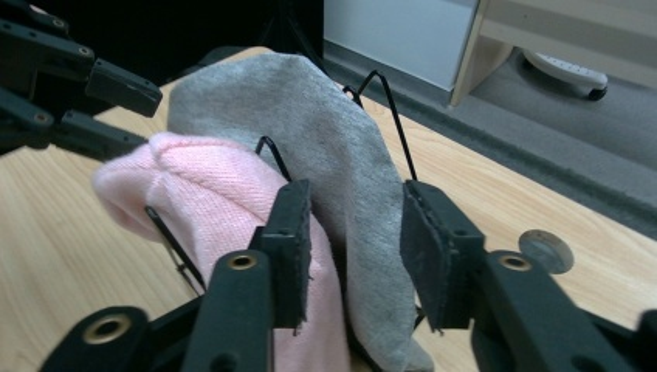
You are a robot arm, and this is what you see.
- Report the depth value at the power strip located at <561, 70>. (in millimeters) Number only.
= 1482
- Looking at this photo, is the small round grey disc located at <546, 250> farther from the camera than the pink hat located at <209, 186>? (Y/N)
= Y
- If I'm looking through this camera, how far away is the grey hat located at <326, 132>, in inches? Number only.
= 6
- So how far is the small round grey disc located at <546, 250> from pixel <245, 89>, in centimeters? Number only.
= 32
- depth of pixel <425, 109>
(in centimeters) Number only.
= 146
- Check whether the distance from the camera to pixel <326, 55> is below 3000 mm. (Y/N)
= Y
